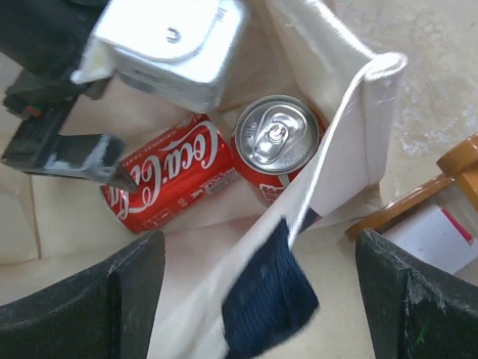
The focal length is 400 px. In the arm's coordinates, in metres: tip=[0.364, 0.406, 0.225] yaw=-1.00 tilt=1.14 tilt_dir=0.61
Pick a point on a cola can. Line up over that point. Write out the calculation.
Cola can: at (278, 132)
Spot straight below the gripper: (283, 270)
Gap right in the picture ≈ 0.002 m
Gap up in the picture ≈ 0.081 m
Picture right, in the arm's axes = (cos(yaw), sin(yaw)) = (cos(-1.00), sin(-1.00)) = (0.540, -0.841)
Picture up, in the arm's axes = (-sin(yaw), cos(yaw)) = (0.841, 0.540)
Move = gap right * picture right + gap up * picture up = 0.002 * (0.540, -0.841) + 0.081 * (0.841, 0.540) = (0.069, 0.042) m
Target = tip + move = (0.364, 0.406) + (0.069, 0.042) = (0.433, 0.448) m
Distance to move = sqrt(0.069^2 + 0.042^2) = 0.081 m
Already lined up (within 0.02 m)? 0.081 >= 0.02, so no
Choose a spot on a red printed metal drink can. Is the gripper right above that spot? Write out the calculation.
Red printed metal drink can: at (182, 166)
Spot straight below the gripper: (283, 270)
Gap right in the picture ≈ -0.076 m
Gap up in the picture ≈ 0.077 m
Picture right, in the arm's axes = (cos(yaw), sin(yaw)) = (cos(-1.00), sin(-1.00)) = (0.540, -0.841)
Picture up, in the arm's axes = (-sin(yaw), cos(yaw)) = (0.841, 0.540)
Move = gap right * picture right + gap up * picture up = -0.076 * (0.540, -0.841) + 0.077 * (0.841, 0.540) = (0.024, 0.105) m
Target = tip + move = (0.364, 0.406) + (0.024, 0.105) = (0.388, 0.511) m
Distance to move = sqrt(0.024^2 + 0.105^2) = 0.108 m
Lined up (within 0.02 m)? 0.108 >= 0.02, so no
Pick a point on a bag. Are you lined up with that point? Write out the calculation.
Bag: at (12, 232)
Spot straight below the gripper: (283, 270)
Gap right in the picture ≈ -0.237 m
Gap up in the picture ≈ 0.032 m
Picture right, in the arm's axes = (cos(yaw), sin(yaw)) = (cos(-1.00), sin(-1.00)) = (0.540, -0.841)
Picture up, in the arm's axes = (-sin(yaw), cos(yaw)) = (0.841, 0.540)
Move = gap right * picture right + gap up * picture up = -0.237 * (0.540, -0.841) + 0.032 * (0.841, 0.540) = (-0.101, 0.217) m
Target = tip + move = (0.364, 0.406) + (-0.101, 0.217) = (0.263, 0.623) m
Distance to move = sqrt((-0.101)^2 + 0.217^2) = 0.239 m
Lined up (within 0.02 m)? 0.239 >= 0.02, so no
